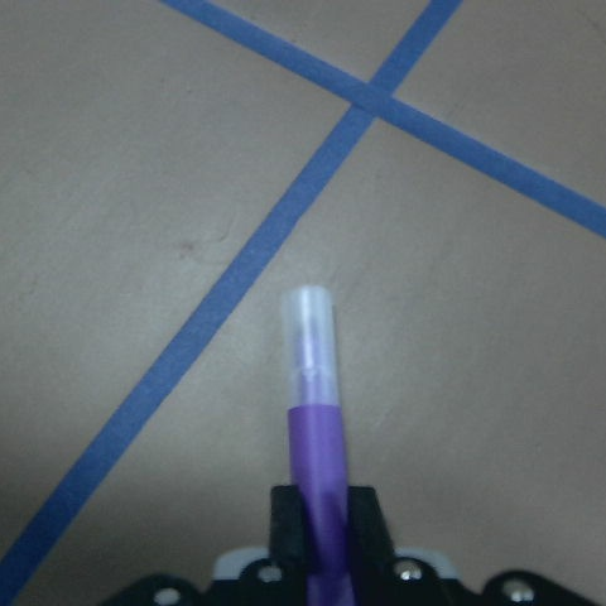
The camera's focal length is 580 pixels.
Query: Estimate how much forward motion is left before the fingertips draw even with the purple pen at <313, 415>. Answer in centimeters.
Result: 0.9
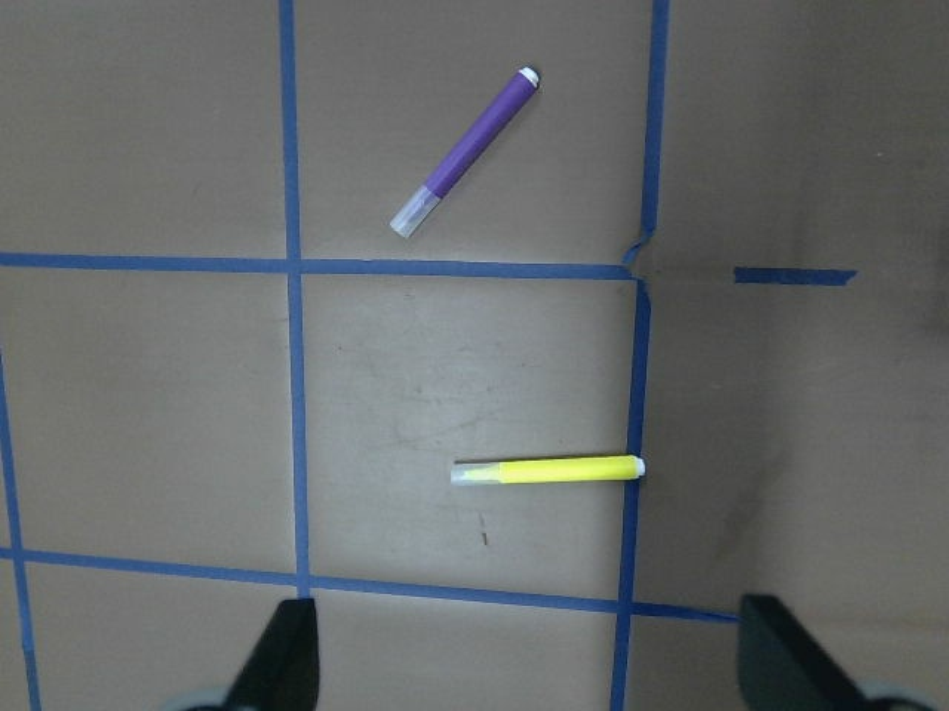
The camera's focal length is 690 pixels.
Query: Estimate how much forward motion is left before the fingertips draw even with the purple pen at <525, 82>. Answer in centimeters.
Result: 29.0
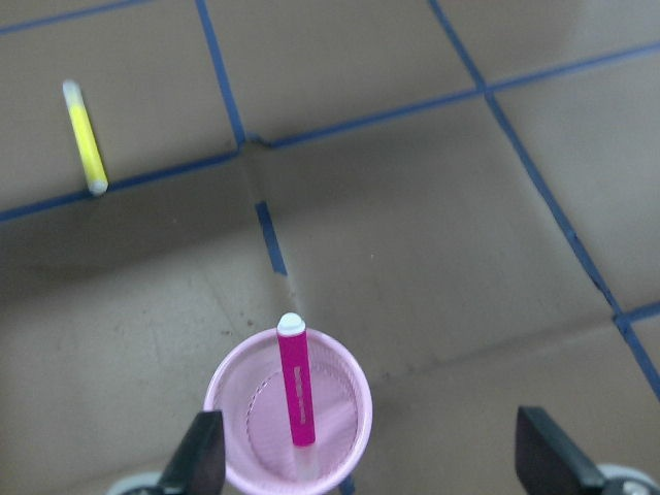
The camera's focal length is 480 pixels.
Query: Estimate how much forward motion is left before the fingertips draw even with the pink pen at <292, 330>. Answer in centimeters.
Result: 9.4
